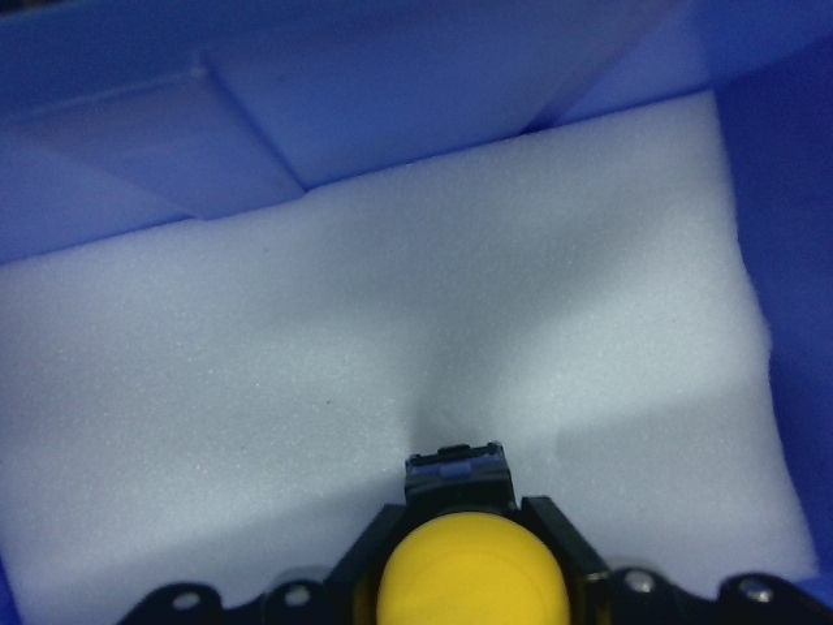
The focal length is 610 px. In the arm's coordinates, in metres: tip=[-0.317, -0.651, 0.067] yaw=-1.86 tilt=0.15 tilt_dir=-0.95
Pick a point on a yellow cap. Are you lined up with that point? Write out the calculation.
Yellow cap: at (470, 567)
Where the gripper would land: (463, 530)
Error right in the image ≈ -0.005 m
Error up in the image ≈ 0.005 m (measured parallel to the ground, though from here the point appears below the landing spot)
Image right, in the arm's axes = (cos(yaw), sin(yaw)) = (cos(-1.86), sin(-1.86)) = (-0.285, -0.958)
Image up, in the arm's axes = (-sin(yaw), cos(yaw)) = (0.958, -0.285)
Move = error right × image right + error up × image up = -0.005 × (-0.285, -0.958) + 0.005 × (0.958, -0.285) = (0.006, 0.003) m
Goal = tip + move = (-0.317, -0.651) + (0.006, 0.003) = (-0.311, -0.648) m
Distance to move = √(0.006² + 0.003²) = 0.007 m
Lined up (within 0.02 m)? 0.007 < 0.02, so yes
